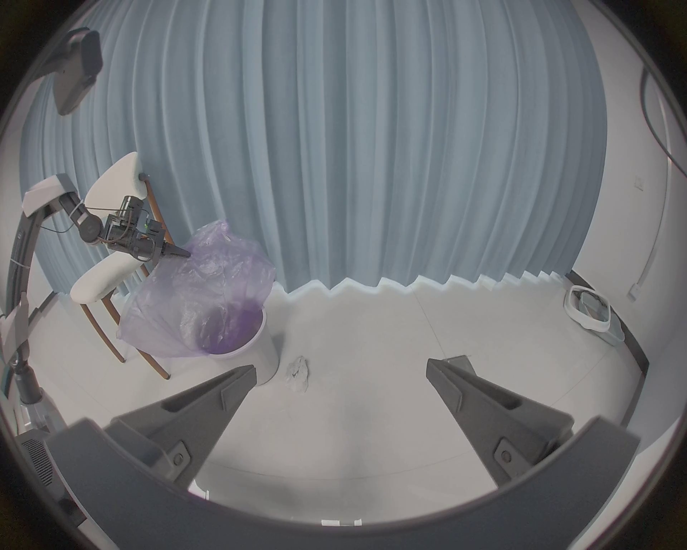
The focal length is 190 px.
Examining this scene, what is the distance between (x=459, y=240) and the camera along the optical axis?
75.2cm

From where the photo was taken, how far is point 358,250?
84.3 centimetres

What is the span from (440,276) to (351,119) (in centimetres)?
82.1

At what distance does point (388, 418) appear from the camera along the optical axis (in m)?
0.45

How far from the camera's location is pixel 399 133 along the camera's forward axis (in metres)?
0.52

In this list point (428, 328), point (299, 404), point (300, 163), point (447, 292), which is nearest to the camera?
point (299, 404)

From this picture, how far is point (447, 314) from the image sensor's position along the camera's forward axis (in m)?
0.79

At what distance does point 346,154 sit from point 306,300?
66.0cm

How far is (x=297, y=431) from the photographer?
0.43m

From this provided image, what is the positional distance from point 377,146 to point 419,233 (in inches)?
14.91

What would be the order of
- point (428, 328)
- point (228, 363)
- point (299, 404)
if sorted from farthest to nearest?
point (428, 328)
point (299, 404)
point (228, 363)

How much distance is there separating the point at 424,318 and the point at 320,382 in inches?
20.19

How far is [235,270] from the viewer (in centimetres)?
42.6

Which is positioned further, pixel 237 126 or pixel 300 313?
pixel 300 313

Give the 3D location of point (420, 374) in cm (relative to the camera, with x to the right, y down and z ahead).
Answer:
(26.5, 33.6, 56.2)

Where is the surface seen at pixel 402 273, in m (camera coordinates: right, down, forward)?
(0.295, -0.016, 0.891)

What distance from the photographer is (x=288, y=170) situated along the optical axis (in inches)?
24.21

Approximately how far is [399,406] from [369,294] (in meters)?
0.53

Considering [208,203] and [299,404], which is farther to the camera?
[208,203]

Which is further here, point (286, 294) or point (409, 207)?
point (286, 294)

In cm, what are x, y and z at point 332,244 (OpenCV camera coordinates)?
(-4.4, -13.6, 78.5)

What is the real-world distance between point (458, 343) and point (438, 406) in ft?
0.95

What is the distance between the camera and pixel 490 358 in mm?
573
